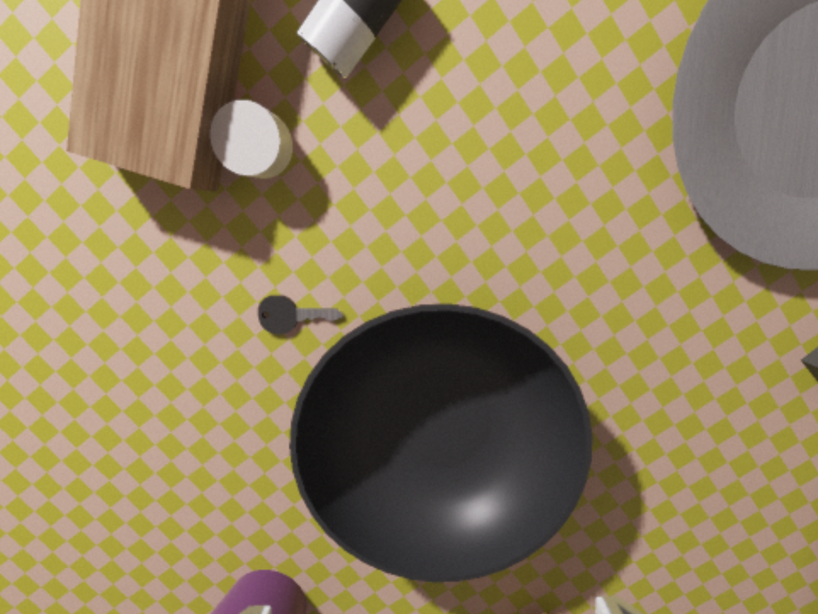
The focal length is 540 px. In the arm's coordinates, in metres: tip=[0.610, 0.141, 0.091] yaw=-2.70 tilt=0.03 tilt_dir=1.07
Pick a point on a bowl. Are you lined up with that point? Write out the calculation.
Bowl: at (441, 443)
Spot straight below the gripper: (436, 417)
Error right in the picture ~ 0.002 m
Error up in the picture ~ -0.015 m
Picture right, in the arm's axes = (cos(yaw), sin(yaw)) = (cos(-2.70), sin(-2.70)) = (-0.904, -0.427)
Picture up, in the arm's axes = (-sin(yaw), cos(yaw)) = (0.427, -0.904)
Move = error right * picture right + error up * picture up = 0.002 * (-0.904, -0.427) + (-0.015) * (0.427, -0.904) = (-0.008, 0.013) m
Target = tip + move = (0.610, 0.141) + (-0.008, 0.013) = (0.602, 0.154) m
Distance to move = sqrt((-0.008)**2 + 0.013**2) = 0.015 m
Lined up (within 0.02 m)? 0.015 < 0.02, so yes
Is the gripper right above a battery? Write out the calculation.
Battery: at (352, 14)
Spot straight below the gripper: (436, 417)
Error right in the picture ~ -0.030 m
Error up in the picture ~ 0.186 m
Picture right, in the arm's axes = (cos(yaw), sin(yaw)) = (cos(-2.70), sin(-2.70)) = (-0.904, -0.427)
Picture up, in the arm's axes = (-sin(yaw), cos(yaw)) = (0.427, -0.904)
Move = error right * picture right + error up * picture up = -0.030 * (-0.904, -0.427) + 0.186 * (0.427, -0.904) = (0.107, -0.155) m
Target = tip + move = (0.610, 0.141) + (0.107, -0.155) = (0.717, -0.014) m
Distance to move = sqrt(0.107**2 + (-0.155)**2) = 0.188 m
Lined up (within 0.02 m)? 0.188 >= 0.02, so no
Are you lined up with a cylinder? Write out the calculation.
Cylinder: at (250, 140)
Spot straight below the gripper: (436, 417)
Error right in the picture ~ -0.080 m
Error up in the picture ~ 0.140 m
Picture right, in the arm's axes = (cos(yaw), sin(yaw)) = (cos(-2.70), sin(-2.70)) = (-0.904, -0.427)
Picture up, in the arm's axes = (-sin(yaw), cos(yaw)) = (0.427, -0.904)
Move = error right * picture right + error up * picture up = -0.080 * (-0.904, -0.427) + 0.140 * (0.427, -0.904) = (0.132, -0.092) m
Target = tip + move = (0.610, 0.141) + (0.132, -0.092) = (0.742, 0.049) m
Distance to move = sqrt(0.132**2 + (-0.092)**2) = 0.161 m
Lined up (within 0.02 m)? 0.161 >= 0.02, so no
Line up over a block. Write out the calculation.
Block: at (157, 68)
Spot straight below the gripper: (436, 417)
Error right in the picture ~ -0.112 m
Error up in the picture ~ 0.167 m
Picture right, in the arm's axes = (cos(yaw), sin(yaw)) = (cos(-2.70), sin(-2.70)) = (-0.904, -0.427)
Picture up, in the arm's axes = (-sin(yaw), cos(yaw)) = (0.427, -0.904)
Move = error right * picture right + error up * picture up = -0.112 * (-0.904, -0.427) + 0.167 * (0.427, -0.904) = (0.173, -0.103) m
Target = tip + move = (0.610, 0.141) + (0.173, -0.103) = (0.783, 0.038) m
Distance to move = sqrt(0.173**2 + (-0.103)**2) = 0.201 m
Lined up to begin with (within 0.02 m)? 0.201 >= 0.02, so no
